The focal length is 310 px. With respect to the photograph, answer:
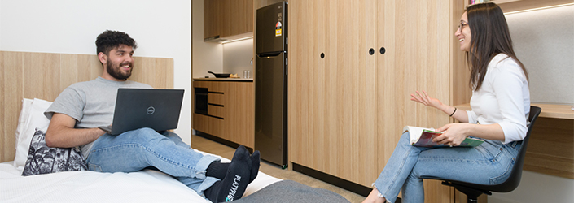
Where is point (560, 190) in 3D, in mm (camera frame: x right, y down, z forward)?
(1630, 531, 1820)

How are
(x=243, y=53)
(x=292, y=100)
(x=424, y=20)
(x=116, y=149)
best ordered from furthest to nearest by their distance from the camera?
1. (x=243, y=53)
2. (x=292, y=100)
3. (x=424, y=20)
4. (x=116, y=149)

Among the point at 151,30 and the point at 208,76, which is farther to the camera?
the point at 208,76

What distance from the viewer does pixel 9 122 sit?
162 centimetres

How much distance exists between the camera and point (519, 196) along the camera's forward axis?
196cm

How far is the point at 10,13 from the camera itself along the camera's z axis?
162 centimetres

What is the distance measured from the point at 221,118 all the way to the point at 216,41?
4.45 feet

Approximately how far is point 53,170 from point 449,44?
6.92ft

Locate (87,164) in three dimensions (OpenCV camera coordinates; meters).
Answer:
(-0.93, 0.29, 1.42)

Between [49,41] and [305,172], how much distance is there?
6.91 ft

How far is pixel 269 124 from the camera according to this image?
3.14 meters

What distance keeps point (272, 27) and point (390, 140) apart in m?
1.61

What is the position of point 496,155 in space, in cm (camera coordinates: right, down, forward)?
(89, 23, 130)

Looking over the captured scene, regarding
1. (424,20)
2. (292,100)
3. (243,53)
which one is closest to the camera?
(424,20)

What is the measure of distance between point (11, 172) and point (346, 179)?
79.3 inches

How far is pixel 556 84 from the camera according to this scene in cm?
188

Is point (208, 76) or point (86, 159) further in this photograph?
point (208, 76)

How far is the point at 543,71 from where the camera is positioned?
1922 mm

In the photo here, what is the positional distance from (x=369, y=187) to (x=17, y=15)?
2.41m

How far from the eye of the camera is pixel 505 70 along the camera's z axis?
129cm

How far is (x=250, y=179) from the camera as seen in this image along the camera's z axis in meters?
1.24

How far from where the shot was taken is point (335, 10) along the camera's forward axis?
7.93 feet
